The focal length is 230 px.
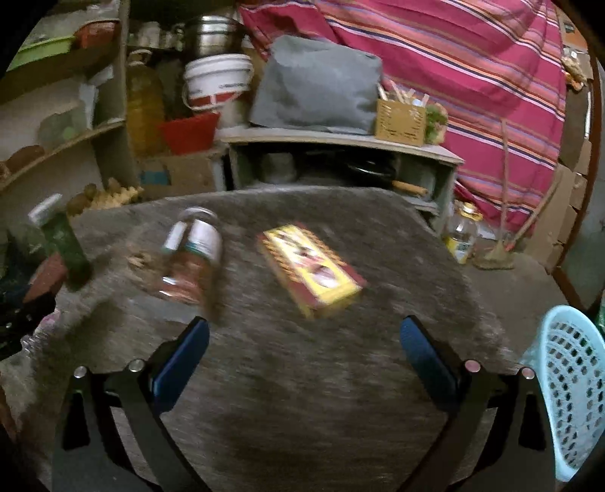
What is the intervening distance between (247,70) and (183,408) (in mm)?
1051

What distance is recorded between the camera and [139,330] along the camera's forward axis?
0.569 ft

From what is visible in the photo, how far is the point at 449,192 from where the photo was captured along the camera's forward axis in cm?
63.3

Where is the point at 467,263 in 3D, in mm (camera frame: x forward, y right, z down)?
(991, 850, 82)

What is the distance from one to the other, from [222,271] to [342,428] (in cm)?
19.4

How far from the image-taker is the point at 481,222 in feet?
3.399

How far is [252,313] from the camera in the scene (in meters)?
0.199

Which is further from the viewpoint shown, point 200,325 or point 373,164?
point 373,164

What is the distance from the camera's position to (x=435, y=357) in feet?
0.232

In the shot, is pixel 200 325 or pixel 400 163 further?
pixel 400 163

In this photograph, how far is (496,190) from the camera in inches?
36.17

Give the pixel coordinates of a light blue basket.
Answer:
[574,385]

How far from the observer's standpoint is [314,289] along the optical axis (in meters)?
0.196

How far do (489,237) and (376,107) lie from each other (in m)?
1.028

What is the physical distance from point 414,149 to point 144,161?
89.3 cm

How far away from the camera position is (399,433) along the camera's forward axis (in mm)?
108

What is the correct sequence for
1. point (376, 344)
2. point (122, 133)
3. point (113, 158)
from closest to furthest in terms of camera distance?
point (376, 344) < point (122, 133) < point (113, 158)

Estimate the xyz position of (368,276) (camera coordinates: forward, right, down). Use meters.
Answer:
(0.233, 0.066, 0.029)
